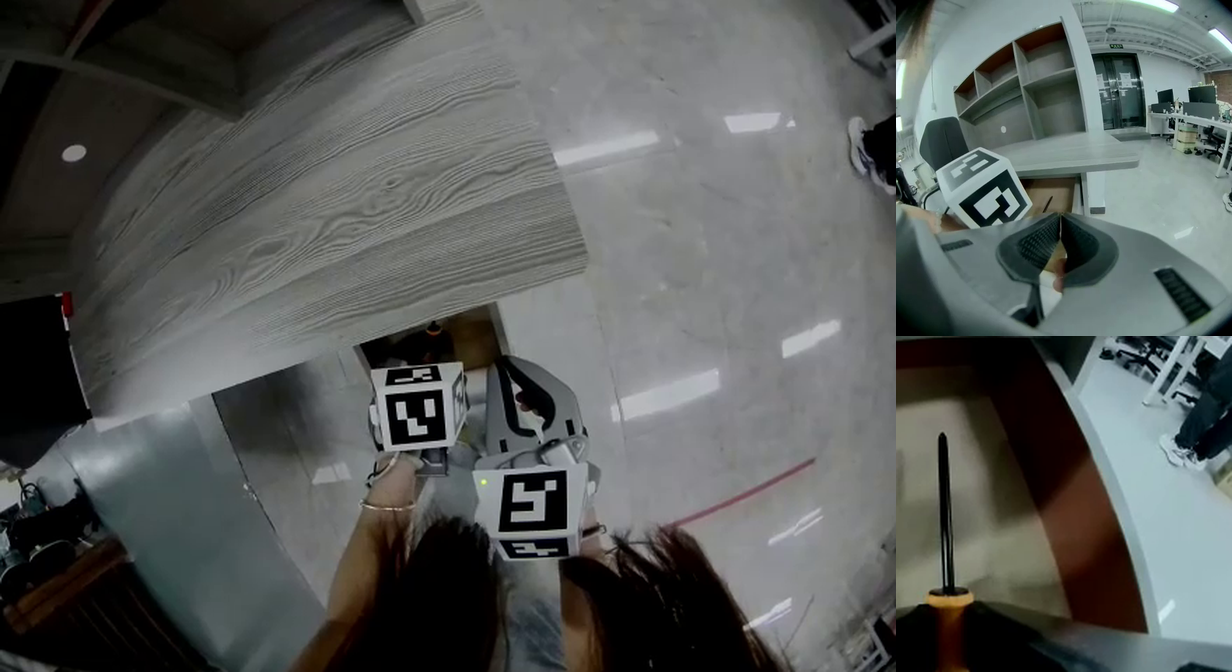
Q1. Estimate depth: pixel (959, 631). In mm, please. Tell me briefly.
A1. 94 millimeters.

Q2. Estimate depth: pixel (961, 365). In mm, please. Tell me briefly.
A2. 149 millimeters.

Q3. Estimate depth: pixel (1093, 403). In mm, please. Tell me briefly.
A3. 1744 millimeters.

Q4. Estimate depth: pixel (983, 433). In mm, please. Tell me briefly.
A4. 145 millimeters.

